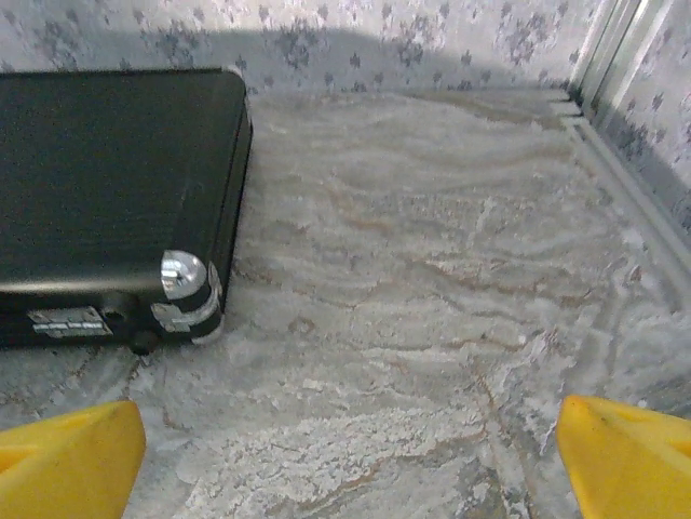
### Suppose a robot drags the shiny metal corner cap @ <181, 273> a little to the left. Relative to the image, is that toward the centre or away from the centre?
Away from the centre.

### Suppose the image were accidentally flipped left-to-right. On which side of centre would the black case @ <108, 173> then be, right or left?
Right.

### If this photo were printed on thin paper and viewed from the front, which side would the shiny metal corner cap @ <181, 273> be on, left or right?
Left.

